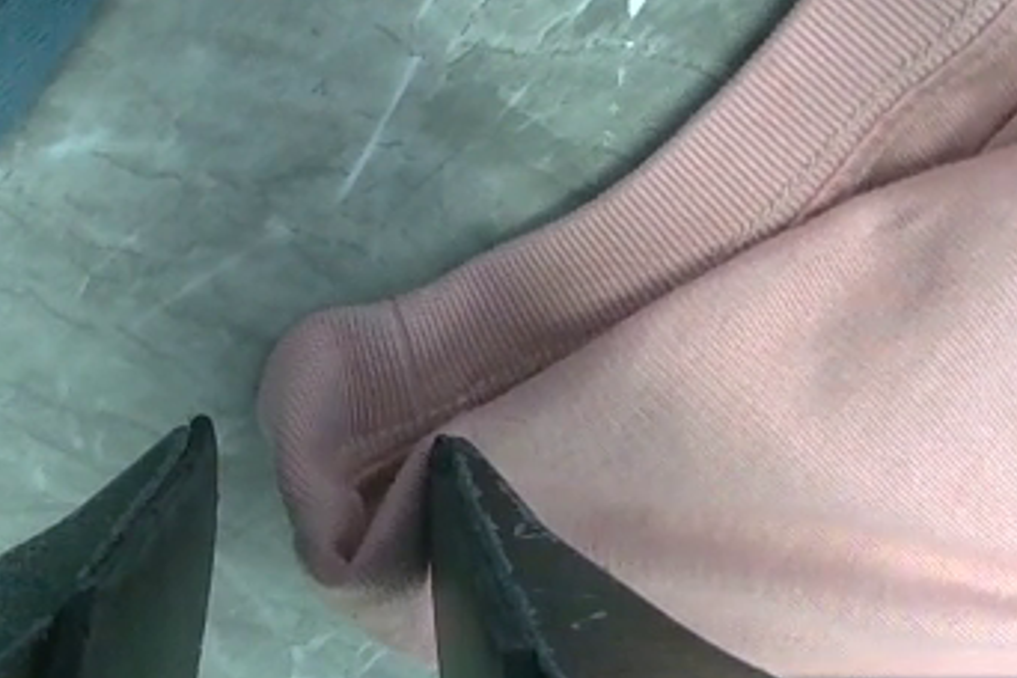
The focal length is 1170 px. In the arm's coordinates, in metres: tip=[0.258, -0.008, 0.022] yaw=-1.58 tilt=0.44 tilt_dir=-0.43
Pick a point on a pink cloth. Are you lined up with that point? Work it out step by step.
Pink cloth: at (923, 373)
Where the gripper would land: (312, 423)
Offset right in the image ~ 0.081 m
Offset up in the image ~ 0.007 m
Image right, in the arm's axes = (cos(yaw), sin(yaw)) = (cos(-1.58), sin(-1.58)) = (-0.009, -1.000)
Image up, in the arm's axes = (-sin(yaw), cos(yaw)) = (1.000, -0.009)
Move = offset right * image right + offset up * image up = 0.081 * (-0.009, -1.000) + 0.007 * (1.000, -0.009) = (0.006, -0.081) m
Goal = tip + move = (0.258, -0.008) + (0.006, -0.081) = (0.264, -0.089) m
Length of the move = sqrt(0.006**2 + (-0.081)**2) = 0.081 m
Lined up (within 0.02 m)? 0.081 >= 0.02, so no
